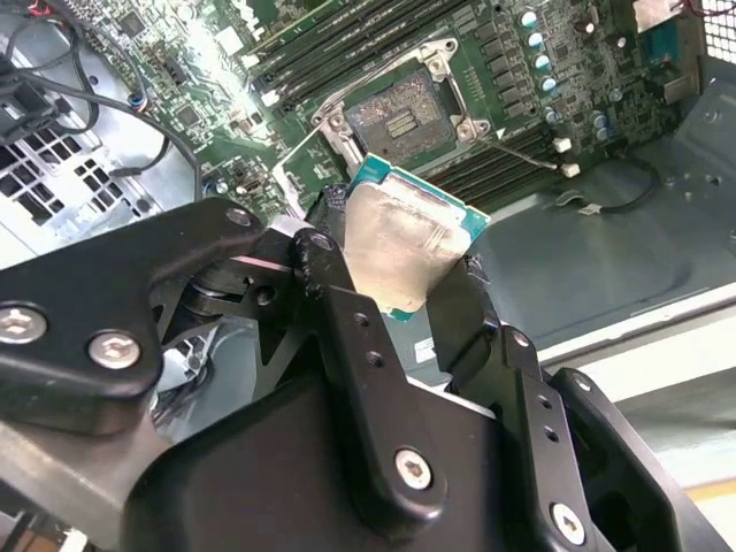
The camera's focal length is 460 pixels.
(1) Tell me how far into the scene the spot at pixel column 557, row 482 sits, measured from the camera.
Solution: 2.9in
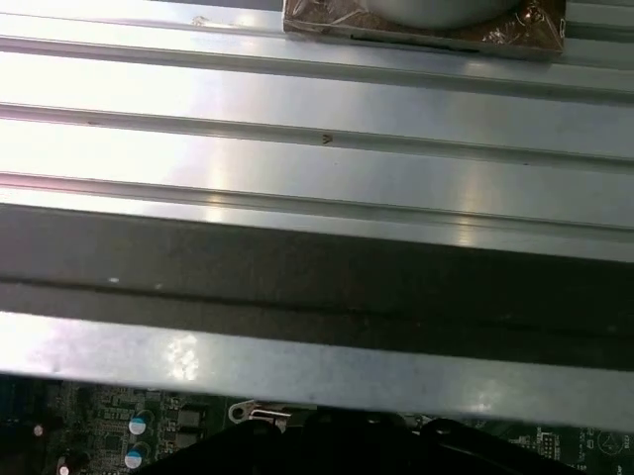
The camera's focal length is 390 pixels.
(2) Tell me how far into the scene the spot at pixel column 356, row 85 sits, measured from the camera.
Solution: 8.9in
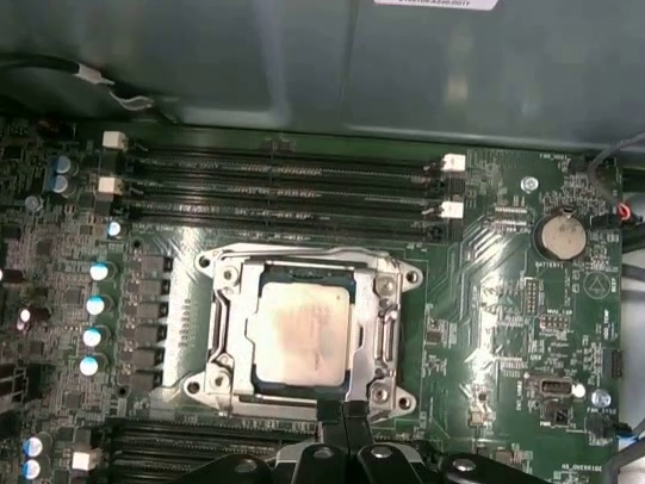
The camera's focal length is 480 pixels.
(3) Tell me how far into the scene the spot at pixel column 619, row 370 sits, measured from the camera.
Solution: 8.2in
